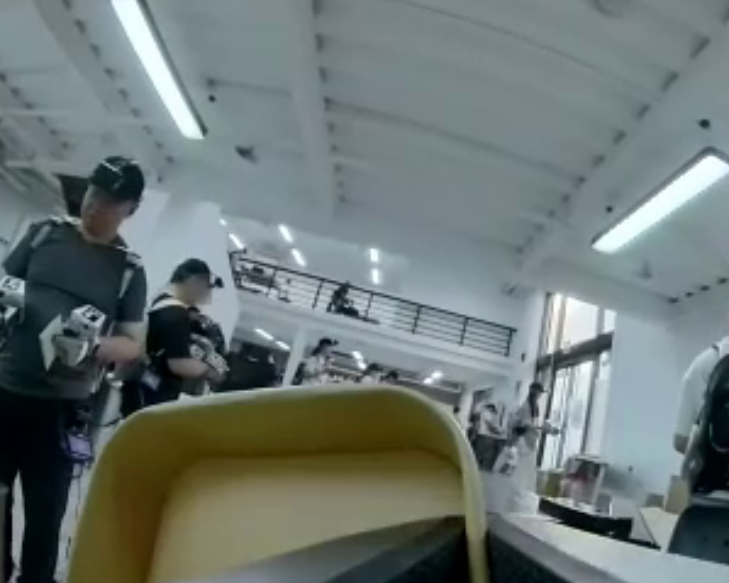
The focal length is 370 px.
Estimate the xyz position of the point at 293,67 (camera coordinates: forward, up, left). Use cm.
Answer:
(198.6, 124.1, 44.2)

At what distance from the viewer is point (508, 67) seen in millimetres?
1716

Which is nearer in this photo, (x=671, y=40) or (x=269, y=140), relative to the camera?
(x=671, y=40)

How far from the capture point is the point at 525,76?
1.721 m

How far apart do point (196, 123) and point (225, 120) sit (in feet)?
1.726

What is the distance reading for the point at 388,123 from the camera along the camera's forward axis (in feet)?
7.992

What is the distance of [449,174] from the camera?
2742 mm

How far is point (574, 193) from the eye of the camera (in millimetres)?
2349

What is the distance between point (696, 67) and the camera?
112.3cm

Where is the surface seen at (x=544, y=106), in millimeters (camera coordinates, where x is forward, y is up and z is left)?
(1836, 1098, -966)

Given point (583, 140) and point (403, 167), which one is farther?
point (403, 167)

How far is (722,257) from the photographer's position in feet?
7.200

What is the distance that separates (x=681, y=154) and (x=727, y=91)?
1.730ft

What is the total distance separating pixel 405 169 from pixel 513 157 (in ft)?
2.874

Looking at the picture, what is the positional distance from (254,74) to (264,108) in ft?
1.057

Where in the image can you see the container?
(269, 496)

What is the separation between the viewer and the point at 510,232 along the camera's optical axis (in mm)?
3192

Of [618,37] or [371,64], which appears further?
[371,64]
